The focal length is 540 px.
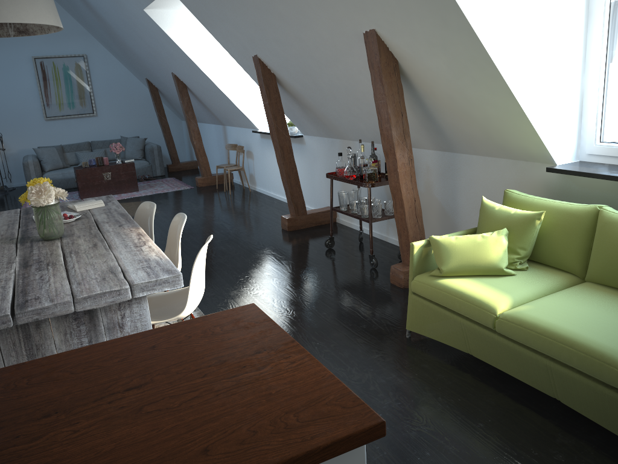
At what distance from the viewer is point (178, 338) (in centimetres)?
147

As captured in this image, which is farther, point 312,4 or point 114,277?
point 312,4

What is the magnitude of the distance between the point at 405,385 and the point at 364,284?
4.80ft

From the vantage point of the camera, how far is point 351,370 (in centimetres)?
299

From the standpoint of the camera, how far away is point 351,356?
10.3 ft

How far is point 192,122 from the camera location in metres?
8.74

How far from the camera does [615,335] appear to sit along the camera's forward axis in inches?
88.9

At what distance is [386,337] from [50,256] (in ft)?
6.52

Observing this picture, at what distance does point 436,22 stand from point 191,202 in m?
5.45

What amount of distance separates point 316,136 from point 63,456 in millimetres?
5434

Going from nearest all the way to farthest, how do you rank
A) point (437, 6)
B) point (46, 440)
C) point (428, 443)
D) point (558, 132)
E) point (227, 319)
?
point (46, 440), point (227, 319), point (428, 443), point (437, 6), point (558, 132)

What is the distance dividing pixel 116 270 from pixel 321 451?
5.85ft

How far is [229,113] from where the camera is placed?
8.21 meters

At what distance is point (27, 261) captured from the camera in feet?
9.03

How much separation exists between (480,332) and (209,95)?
639 centimetres

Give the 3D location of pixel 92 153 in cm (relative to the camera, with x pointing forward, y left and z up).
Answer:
(1028, 417, 151)

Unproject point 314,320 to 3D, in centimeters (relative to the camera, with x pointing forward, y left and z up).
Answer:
(366, -4, -60)

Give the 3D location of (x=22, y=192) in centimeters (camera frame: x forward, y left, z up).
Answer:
(982, 526, 73)

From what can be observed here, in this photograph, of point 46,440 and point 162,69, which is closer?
point 46,440

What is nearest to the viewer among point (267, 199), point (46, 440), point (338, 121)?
point (46, 440)

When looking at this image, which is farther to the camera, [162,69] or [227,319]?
[162,69]

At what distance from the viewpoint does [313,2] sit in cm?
376

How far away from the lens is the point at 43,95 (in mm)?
10390
